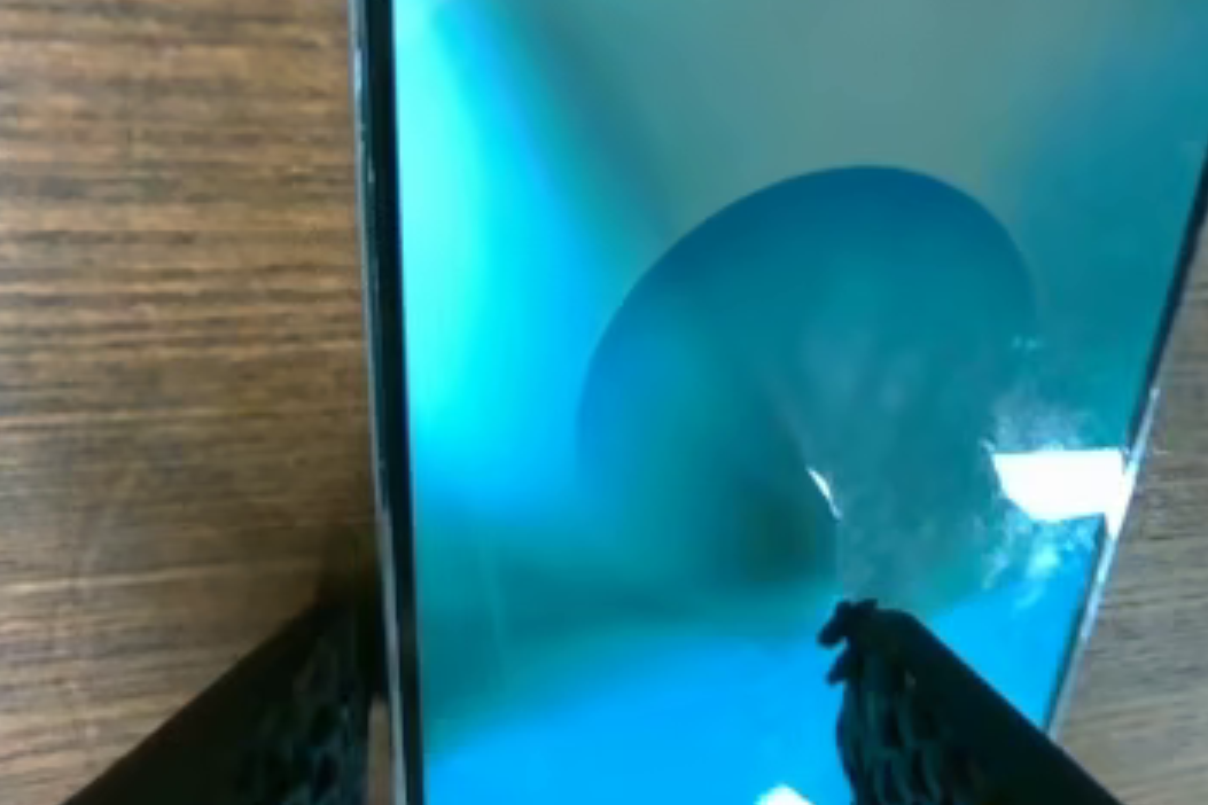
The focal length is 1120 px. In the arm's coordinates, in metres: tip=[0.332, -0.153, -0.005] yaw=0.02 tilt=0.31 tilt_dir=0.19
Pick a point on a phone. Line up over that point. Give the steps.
Phone: at (803, 29)
Spot straight below the gripper: (613, 663)
Gap right in the image: about 0.012 m
Gap up in the image: about 0.054 m
Image right, in the arm's axes = (cos(yaw), sin(yaw)) = (cos(0.02), sin(0.02)) = (1.000, 0.020)
Image up, in the arm's axes = (-sin(yaw), cos(yaw)) = (-0.020, 1.000)
Move = gap right * image right + gap up * image up = 0.012 * (1.000, 0.020) + 0.054 * (-0.020, 1.000) = (0.011, 0.054) m
Goal = tip + move = (0.332, -0.153) + (0.011, 0.054) = (0.343, -0.099) m
Length of the move = sqrt(0.011^2 + 0.054^2) = 0.055 m
Lined up before moving (within 0.02 m)? 0.055 >= 0.02, so no
